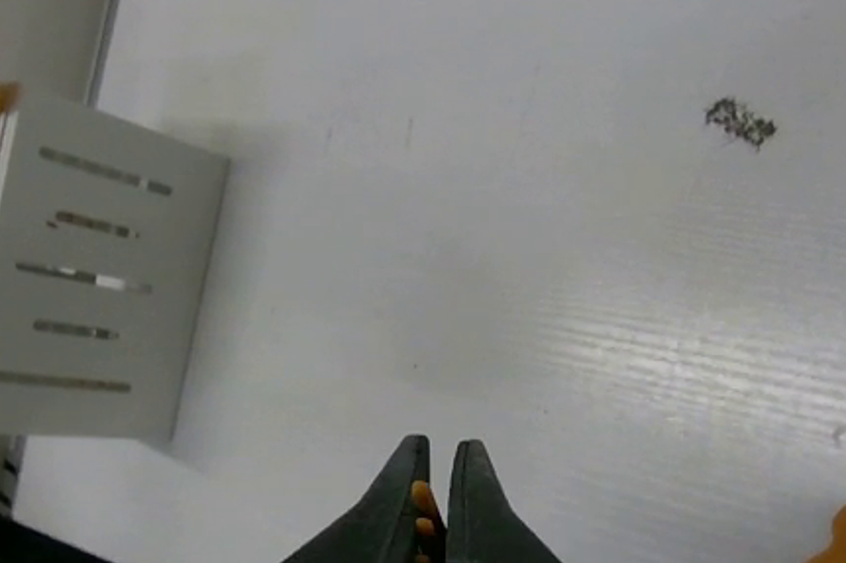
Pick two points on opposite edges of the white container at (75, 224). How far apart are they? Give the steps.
True span ≈ 18.6 cm
Edges: (29, 433), (93, 110)
Span in pixels = √((93 − 29)² + (433 − 110)²) = 329 px
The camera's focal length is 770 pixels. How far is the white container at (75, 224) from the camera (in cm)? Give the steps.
Depth = focal length × true span / span in pixels = 770 × 18.6 / 329 = 43.5 cm
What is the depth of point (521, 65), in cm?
35.9
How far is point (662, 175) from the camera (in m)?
0.308
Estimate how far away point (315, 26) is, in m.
0.460
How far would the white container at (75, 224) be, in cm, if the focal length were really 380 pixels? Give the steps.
Depth = focal length × true span / span in pixels = 380 × 18.6 / 329 = 21.5 cm
